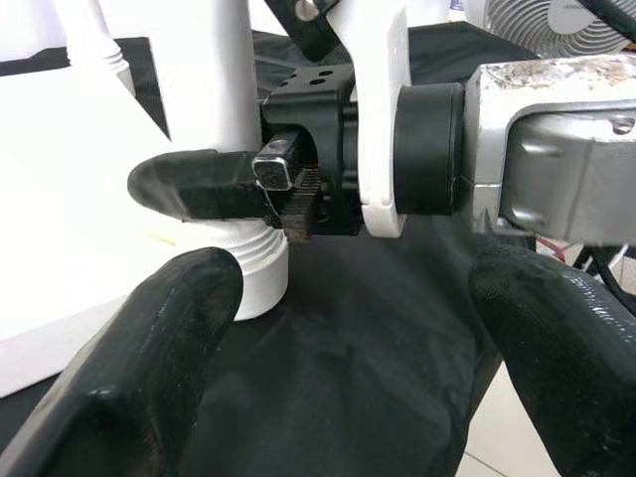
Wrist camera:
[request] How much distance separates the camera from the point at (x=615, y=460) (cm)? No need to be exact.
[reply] Somewhere near 6cm.
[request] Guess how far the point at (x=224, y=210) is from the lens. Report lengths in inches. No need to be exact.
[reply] Around 6in.
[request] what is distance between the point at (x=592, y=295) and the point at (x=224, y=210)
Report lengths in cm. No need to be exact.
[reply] My estimate is 12cm.
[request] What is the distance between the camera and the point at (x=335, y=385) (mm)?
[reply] 202mm, roughly.
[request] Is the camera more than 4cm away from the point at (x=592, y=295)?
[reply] yep
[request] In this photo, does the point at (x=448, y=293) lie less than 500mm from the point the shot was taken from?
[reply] yep
